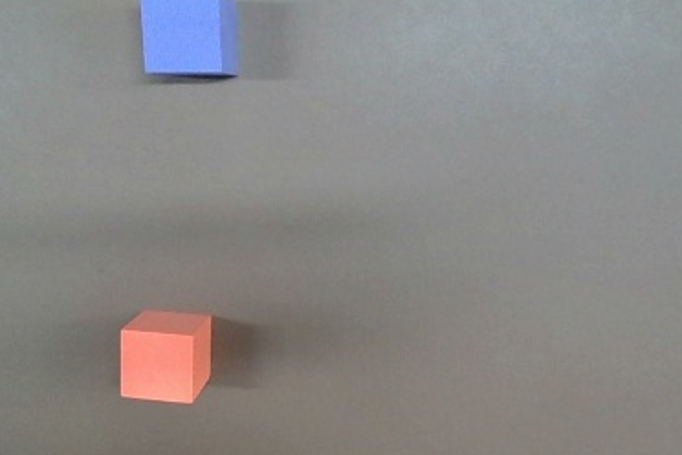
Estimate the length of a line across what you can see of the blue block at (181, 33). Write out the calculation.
True size ≈ 7.2 cm
Opposite edges: (142, 33), (237, 33)
Size in pixels = 237 − 142 = 95 px
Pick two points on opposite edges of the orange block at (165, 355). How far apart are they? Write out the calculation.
True size ≈ 7.6 cm
Opposite edges: (164, 400), (167, 312)
Size in pixels = √((167 − 164)² + (400 − 312)²) = 88 px
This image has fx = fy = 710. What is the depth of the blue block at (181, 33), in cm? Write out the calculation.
Distance from the camera = focal length × true size / size in pixels = 710 × 7.2 / 95 = 53.8 cm
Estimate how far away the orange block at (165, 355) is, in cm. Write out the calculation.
Distance from the camera = focal length × true size / size in pixels = 710 × 7.6 / 88 = 61.3 cm
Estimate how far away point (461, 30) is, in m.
0.572
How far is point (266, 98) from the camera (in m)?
0.592
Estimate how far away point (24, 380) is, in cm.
66.1
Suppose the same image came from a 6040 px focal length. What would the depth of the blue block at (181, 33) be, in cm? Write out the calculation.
Distance from the camera = focal length × true size / size in pixels = 6040 × 7.2 / 95 = 457.8 cm
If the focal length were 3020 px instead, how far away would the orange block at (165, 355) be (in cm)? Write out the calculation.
Distance from the camera = focal length × true size / size in pixels = 3020 × 7.6 / 88 = 260.8 cm
